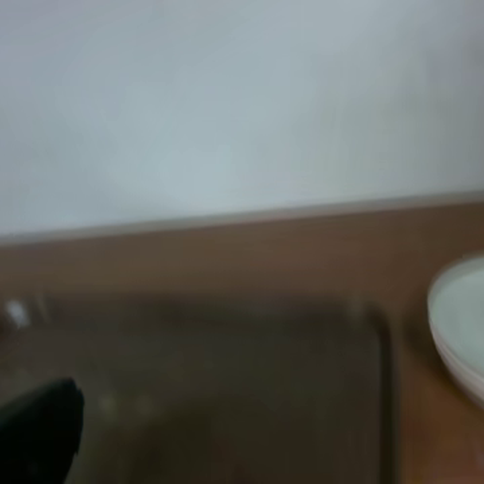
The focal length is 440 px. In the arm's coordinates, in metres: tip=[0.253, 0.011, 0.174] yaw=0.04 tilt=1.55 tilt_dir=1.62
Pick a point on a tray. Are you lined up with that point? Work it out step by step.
Tray: pixel (209, 390)
Where the gripper would land if lowered straight down: below the image
Gap right in the image ≈ -0.086 m
Gap up in the image ≈ 0.190 m
Image right, in the arm's axes = (cos(yaw), sin(yaw)) = (cos(0.04), sin(0.04)) = (0.999, 0.040)
Image up, in the arm's axes = (-sin(yaw), cos(yaw)) = (-0.040, 0.999)
Move = gap right * image right + gap up * image up = -0.086 * (0.999, 0.040) + 0.190 * (-0.040, 0.999) = (-0.094, 0.186) m
Target = tip + move = (0.253, 0.011) + (-0.094, 0.186) = (0.159, 0.197) m
Length of the move = sqrt((-0.094)^2 + 0.186^2) = 0.208 m
Lined up (within 0.02 m)? 0.208 >= 0.02, so no
